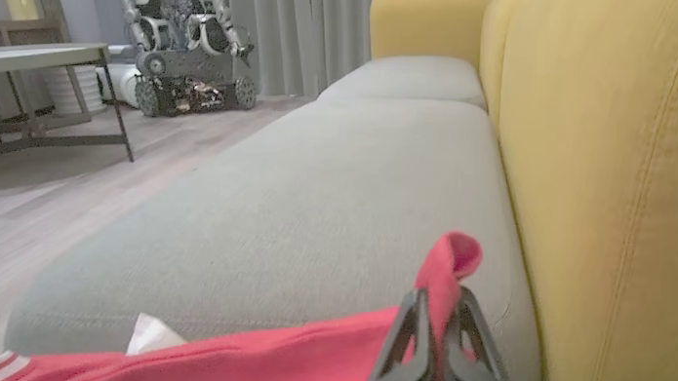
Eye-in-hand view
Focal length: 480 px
Estimate how far from the lens the spot at pixel (x=647, y=161) is. Tell me briefly. -> The camera is 0.29 meters from the spot at pixel (x=647, y=161).
Given the spot at pixel (x=513, y=85) and the spot at pixel (x=8, y=133), return the one closer to the camera. Tell me briefly. -> The spot at pixel (x=513, y=85) sits closer.
which is deeper the spot at pixel (x=83, y=73) or the spot at pixel (x=130, y=133)
Tell me briefly. -> The spot at pixel (x=83, y=73) is the more distant one.
